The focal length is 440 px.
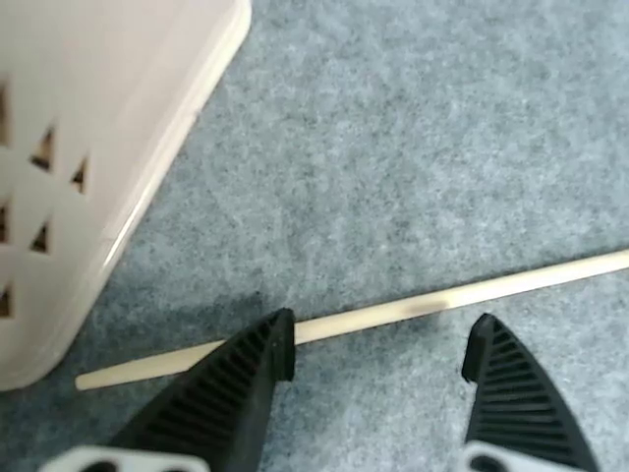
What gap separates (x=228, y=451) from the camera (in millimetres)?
78

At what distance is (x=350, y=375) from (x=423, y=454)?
3.0 centimetres

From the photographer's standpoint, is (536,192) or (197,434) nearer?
(197,434)

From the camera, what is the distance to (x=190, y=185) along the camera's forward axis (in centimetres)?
13.1

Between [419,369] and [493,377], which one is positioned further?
[419,369]

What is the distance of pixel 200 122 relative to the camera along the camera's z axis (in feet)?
0.44

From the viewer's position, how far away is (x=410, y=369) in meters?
0.13

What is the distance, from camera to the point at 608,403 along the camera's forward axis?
135mm

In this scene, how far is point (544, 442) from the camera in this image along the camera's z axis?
0.08m

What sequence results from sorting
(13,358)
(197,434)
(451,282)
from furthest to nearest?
(451,282)
(13,358)
(197,434)

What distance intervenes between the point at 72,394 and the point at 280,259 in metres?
0.07

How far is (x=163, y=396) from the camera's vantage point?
8.8cm

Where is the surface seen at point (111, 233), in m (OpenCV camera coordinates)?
(-0.060, -0.001, 0.124)

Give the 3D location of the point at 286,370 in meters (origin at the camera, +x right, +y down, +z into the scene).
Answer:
(-0.010, 0.034, 0.113)

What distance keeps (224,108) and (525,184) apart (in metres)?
0.10

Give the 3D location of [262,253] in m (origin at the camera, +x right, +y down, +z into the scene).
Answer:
(-0.018, 0.005, 0.130)

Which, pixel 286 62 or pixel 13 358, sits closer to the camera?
pixel 13 358

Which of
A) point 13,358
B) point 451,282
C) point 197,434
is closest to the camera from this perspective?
point 197,434

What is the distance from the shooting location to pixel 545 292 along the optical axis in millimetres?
138

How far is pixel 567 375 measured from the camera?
0.14 m

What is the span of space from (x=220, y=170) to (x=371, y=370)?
74mm

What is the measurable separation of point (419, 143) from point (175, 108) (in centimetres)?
7.5

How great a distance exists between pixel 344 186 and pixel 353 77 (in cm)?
3.6
